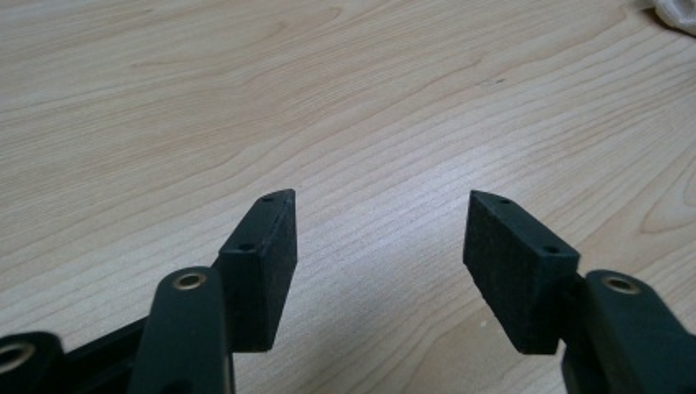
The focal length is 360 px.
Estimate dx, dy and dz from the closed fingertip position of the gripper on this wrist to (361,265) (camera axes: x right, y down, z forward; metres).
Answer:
(-0.004, 0.021, 0.034)

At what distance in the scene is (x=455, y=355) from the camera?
0.13 meters

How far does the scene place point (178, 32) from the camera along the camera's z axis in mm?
234

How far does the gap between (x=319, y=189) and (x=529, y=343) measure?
4.39 inches

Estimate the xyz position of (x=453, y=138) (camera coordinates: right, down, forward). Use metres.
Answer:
(0.055, -0.031, 0.187)

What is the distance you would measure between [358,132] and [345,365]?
4.44 inches

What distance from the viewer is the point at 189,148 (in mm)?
180

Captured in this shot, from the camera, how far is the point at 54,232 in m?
0.15

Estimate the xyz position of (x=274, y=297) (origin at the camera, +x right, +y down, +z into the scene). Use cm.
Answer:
(-1.7, 2.3, 8.1)

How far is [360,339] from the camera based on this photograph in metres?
0.13

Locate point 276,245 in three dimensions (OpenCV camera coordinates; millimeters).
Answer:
(-17, 11, 82)

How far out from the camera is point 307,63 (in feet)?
0.72

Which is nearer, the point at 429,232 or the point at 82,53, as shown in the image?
the point at 429,232

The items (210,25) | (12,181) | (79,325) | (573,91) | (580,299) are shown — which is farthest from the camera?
(210,25)

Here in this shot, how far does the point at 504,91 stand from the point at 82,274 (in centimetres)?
22.9

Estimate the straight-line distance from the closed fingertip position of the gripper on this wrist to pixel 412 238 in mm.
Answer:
46

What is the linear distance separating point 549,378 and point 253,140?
0.16 meters

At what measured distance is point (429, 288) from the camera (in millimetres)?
143

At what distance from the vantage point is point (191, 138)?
184 millimetres

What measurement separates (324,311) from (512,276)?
7.8 centimetres

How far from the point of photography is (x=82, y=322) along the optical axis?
0.13 metres

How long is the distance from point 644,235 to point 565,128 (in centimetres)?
6.6

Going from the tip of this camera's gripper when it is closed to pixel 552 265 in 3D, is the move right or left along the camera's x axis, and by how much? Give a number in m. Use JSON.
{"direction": "right", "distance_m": 0.031}

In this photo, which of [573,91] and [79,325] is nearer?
[79,325]

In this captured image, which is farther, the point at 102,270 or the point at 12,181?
the point at 12,181

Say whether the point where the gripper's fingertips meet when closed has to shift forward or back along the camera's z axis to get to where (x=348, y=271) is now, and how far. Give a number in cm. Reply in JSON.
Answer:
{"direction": "forward", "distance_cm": 3.2}

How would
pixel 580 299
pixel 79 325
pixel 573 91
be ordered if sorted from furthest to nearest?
pixel 573 91, pixel 79 325, pixel 580 299
